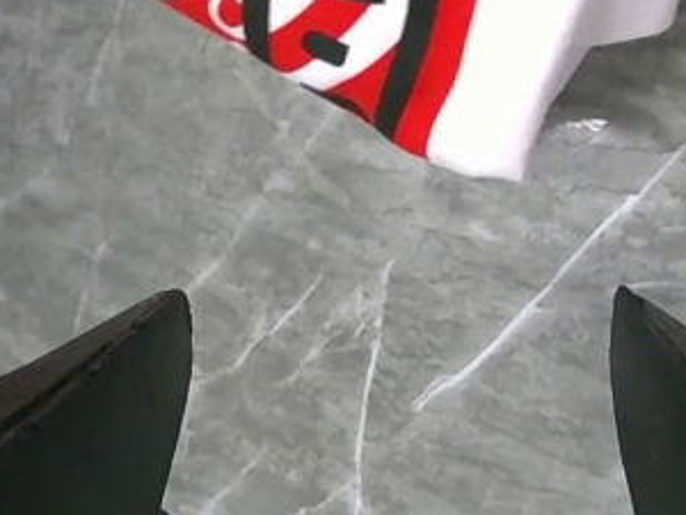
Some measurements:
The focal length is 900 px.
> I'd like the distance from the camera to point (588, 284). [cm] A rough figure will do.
That's 23 cm.
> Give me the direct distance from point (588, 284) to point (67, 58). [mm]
The distance is about 187 mm.
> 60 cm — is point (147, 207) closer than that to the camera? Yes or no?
Yes
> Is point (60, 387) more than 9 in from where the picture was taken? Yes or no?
No
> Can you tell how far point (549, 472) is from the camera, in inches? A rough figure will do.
Around 10 in.
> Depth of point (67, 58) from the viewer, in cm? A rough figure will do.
Depth: 30 cm.
